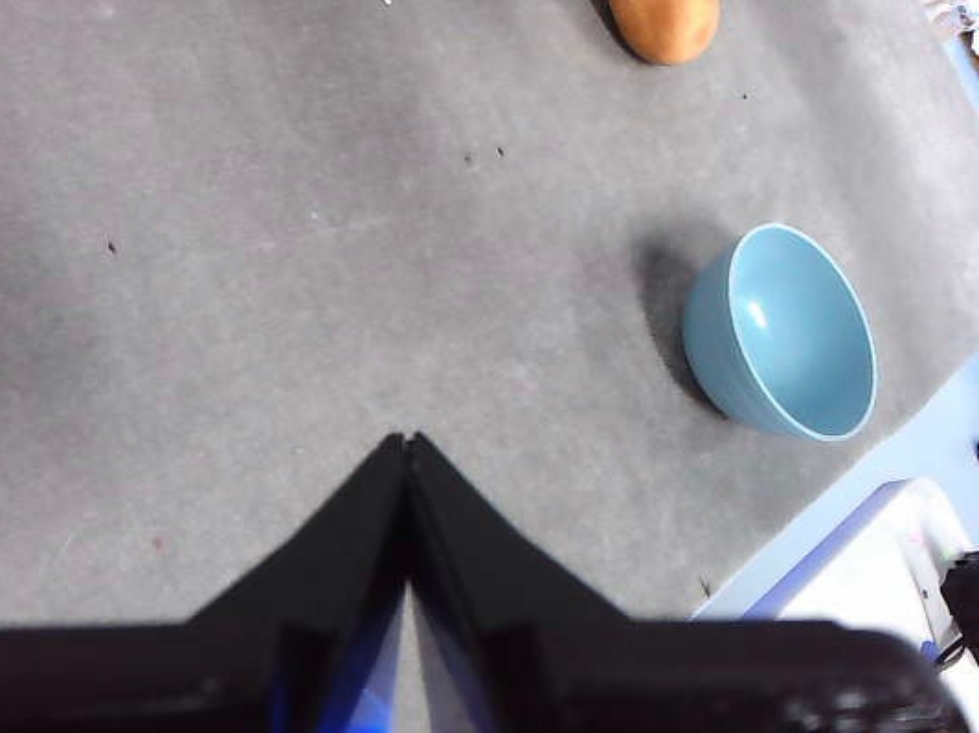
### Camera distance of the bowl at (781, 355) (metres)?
The camera is 0.501 m from the bowl at (781, 355).

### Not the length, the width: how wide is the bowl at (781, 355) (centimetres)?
Looks like 11.6 cm.

